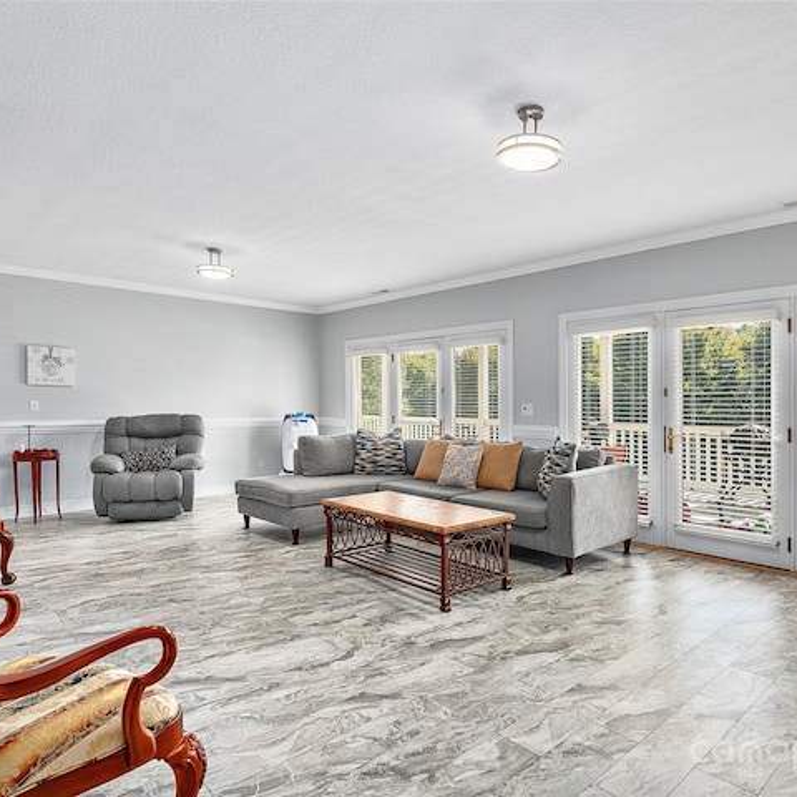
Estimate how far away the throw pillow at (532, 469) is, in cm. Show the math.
Edge pixels: (534, 447), (525, 490)
Physical span ≈ 37.2 cm
Apparent span = sqrt((534 - 525)^2 + (490 - 447)^2) = 44 px
Focal length ≈ 610 px
Distance = focal length * physical span / apparent span = 610 * 37.2 / 44 = 515.7 cm
